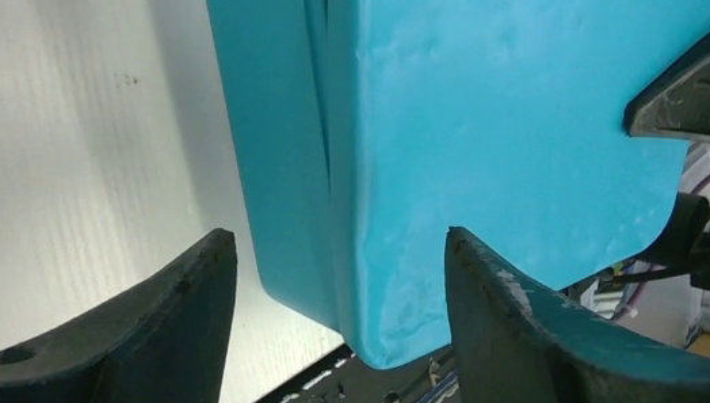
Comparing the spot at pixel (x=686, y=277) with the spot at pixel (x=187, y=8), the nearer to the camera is the spot at pixel (x=187, y=8).
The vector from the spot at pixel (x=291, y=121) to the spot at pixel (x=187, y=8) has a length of 2 inches.
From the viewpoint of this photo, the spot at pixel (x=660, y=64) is 9 inches away.
